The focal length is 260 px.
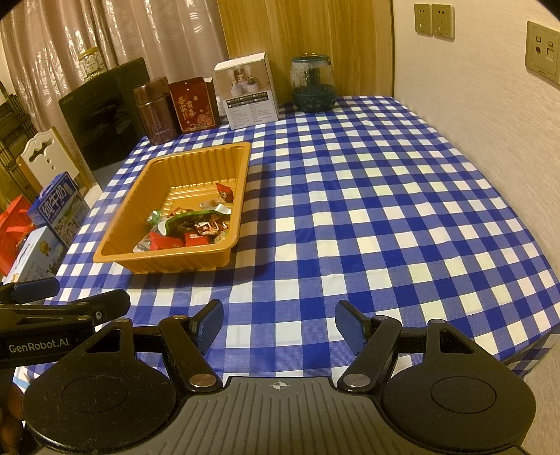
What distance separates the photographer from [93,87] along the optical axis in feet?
2.130

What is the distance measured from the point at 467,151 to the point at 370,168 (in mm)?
247

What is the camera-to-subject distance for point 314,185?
0.433 metres

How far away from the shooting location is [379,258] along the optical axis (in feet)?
1.023

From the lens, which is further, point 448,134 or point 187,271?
point 448,134

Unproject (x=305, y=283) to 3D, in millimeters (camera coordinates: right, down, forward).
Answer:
(30, 48, 305)

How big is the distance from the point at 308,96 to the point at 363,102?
0.189 metres

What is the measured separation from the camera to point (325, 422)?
44mm

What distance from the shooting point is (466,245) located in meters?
0.297

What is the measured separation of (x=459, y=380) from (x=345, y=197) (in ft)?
1.220

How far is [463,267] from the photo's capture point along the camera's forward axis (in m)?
0.276

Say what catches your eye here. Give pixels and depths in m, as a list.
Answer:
- tray (196, 161): 0.472 m

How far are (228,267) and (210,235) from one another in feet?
0.199

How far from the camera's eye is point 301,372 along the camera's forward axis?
0.234 m

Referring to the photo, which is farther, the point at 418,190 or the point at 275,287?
the point at 418,190

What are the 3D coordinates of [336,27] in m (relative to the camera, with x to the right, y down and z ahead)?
(0.167, -0.624, 0.554)

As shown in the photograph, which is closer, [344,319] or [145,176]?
[344,319]

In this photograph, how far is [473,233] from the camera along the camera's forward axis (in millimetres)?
307
